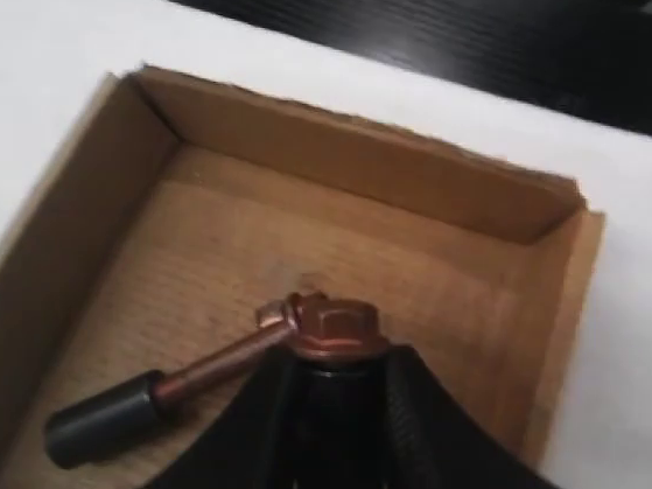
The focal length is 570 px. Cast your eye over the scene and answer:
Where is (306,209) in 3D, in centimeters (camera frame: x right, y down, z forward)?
(-0.7, -1.3, 21.2)

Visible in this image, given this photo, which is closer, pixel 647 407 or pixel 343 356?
pixel 343 356

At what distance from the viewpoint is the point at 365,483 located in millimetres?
109

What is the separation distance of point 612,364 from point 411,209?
0.267 ft

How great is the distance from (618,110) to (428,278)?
0.317 feet

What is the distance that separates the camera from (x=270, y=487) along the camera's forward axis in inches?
3.07

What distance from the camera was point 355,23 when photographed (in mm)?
240

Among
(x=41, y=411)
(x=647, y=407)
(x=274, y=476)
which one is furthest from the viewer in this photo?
(x=41, y=411)

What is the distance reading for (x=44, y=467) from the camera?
194 millimetres

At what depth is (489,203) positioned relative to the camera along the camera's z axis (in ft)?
0.60

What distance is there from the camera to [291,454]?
103 mm

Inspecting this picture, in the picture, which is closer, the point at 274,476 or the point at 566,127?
the point at 274,476

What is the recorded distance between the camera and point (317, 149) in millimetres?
193

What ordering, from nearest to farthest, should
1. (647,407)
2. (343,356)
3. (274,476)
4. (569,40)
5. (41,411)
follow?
(274,476) → (343,356) → (647,407) → (41,411) → (569,40)

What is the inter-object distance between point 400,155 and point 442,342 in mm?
63

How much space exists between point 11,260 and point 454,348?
0.14 m

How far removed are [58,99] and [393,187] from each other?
150 mm

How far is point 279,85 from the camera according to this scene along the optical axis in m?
0.23

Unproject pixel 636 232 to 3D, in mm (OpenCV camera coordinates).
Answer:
(104, -4, 192)

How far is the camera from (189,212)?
0.716 ft

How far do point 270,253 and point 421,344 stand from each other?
2.46 inches

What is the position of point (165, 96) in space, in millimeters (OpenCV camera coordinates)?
(-56, -52, 201)

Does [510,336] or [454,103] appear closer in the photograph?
[510,336]
